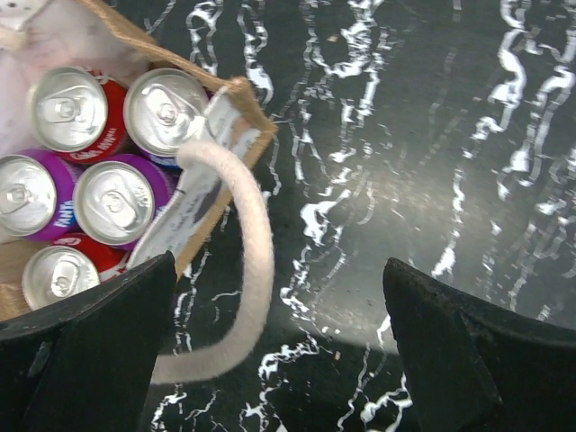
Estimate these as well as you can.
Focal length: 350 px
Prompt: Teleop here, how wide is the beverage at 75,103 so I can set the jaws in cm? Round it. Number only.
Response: 6

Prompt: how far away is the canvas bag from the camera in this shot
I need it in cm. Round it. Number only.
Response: 20

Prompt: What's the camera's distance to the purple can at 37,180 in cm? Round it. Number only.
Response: 23

